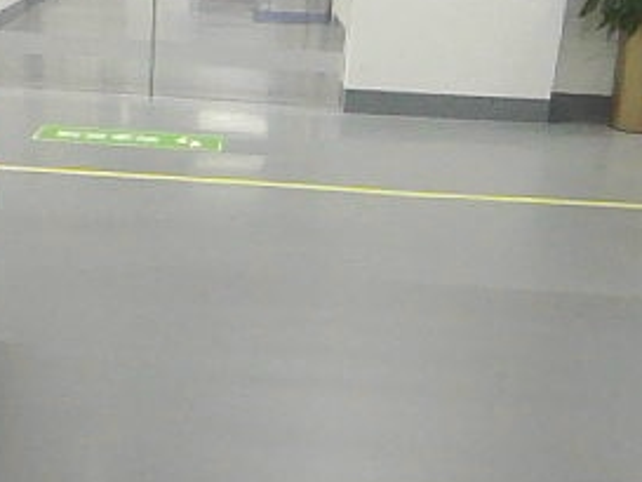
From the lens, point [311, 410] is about 2.35 metres away.
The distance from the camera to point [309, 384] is 2.47 metres.
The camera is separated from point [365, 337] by 2.75 metres.
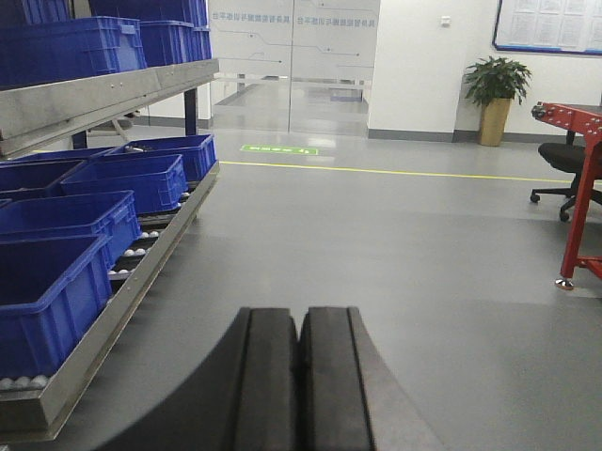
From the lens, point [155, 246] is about 1.49 metres away.
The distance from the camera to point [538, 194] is 3.31 metres.
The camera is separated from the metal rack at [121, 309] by 1.20 metres.
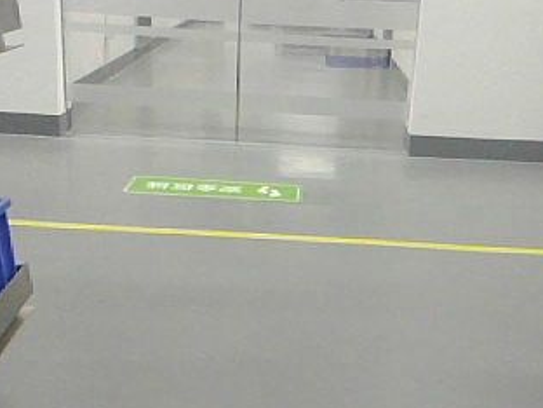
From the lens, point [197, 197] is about 3.55 metres away.
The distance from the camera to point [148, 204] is 3.42 metres.
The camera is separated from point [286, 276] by 2.74 metres.
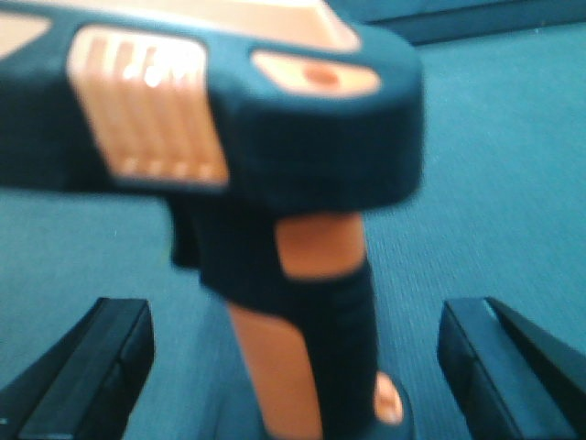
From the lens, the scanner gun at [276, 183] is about 0.06 metres away.
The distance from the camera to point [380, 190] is 0.08 metres.
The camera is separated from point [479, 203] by 0.33 metres.
